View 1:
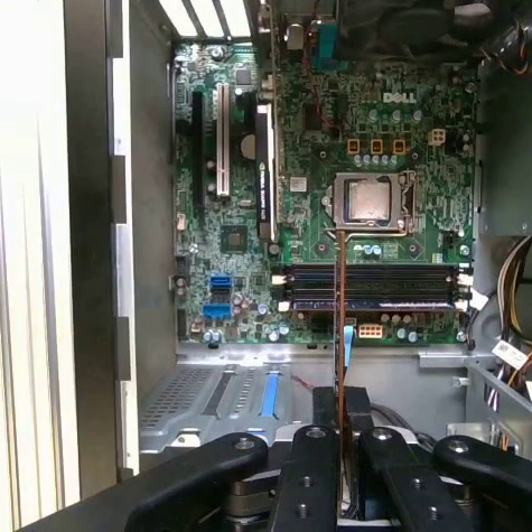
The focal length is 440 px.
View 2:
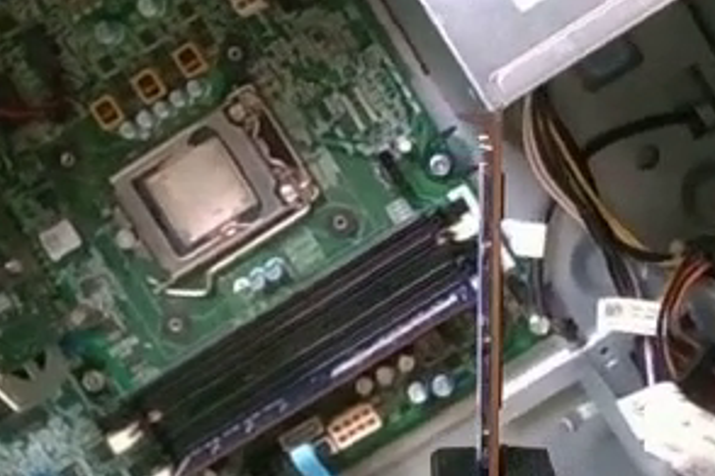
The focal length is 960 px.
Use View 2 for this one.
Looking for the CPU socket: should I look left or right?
left
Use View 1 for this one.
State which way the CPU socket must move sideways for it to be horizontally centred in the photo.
left
